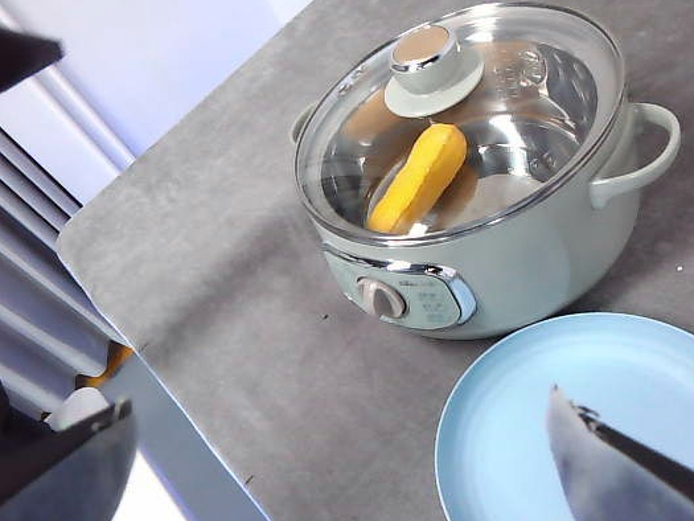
How far left/right must the TCP travel to sit in line with the stubby yellow cob near (417, 180)? Use centimeters. Digits only. Count left as positive.
Answer: -6
What's the camera depth reading for the stubby yellow cob near (417, 180)? Use centimeters. Digits only.
Answer: 48
